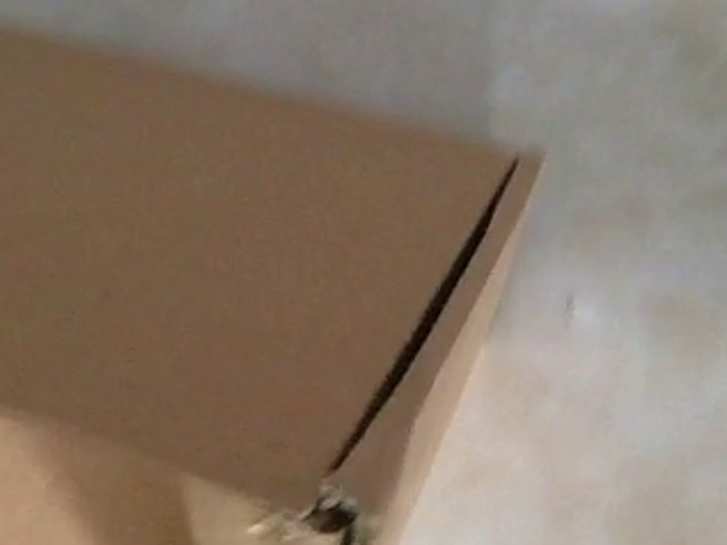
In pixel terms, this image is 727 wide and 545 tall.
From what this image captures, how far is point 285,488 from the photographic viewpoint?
8.0 cm

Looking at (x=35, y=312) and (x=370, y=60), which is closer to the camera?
(x=35, y=312)

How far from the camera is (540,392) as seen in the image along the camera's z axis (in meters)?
0.231

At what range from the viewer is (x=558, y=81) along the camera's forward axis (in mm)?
234

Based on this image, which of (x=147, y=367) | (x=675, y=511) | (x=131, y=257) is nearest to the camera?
(x=147, y=367)

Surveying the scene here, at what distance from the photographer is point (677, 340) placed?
22.6 cm

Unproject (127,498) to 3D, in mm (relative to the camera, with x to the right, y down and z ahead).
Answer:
(-22, 21, 82)

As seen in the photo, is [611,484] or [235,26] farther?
[235,26]

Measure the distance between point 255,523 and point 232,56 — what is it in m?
0.191

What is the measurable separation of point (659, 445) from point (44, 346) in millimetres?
173

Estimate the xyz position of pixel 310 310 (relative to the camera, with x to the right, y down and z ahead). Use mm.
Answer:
(-7, 5, 113)

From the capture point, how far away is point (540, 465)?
23.0cm

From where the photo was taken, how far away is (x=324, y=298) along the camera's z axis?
0.117 m

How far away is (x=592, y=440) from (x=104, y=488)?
6.66 inches

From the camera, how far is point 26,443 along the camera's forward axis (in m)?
0.083

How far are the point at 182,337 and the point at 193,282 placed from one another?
0.048ft

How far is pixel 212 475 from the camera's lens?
0.262ft

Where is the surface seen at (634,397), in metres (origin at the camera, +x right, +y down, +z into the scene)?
(0.067, 0.031, 0.227)

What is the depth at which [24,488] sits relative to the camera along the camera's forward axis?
0.085m

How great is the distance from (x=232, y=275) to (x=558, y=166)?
135 millimetres

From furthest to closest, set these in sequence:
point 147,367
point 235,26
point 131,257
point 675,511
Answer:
point 235,26
point 675,511
point 131,257
point 147,367

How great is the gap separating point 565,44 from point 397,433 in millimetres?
167
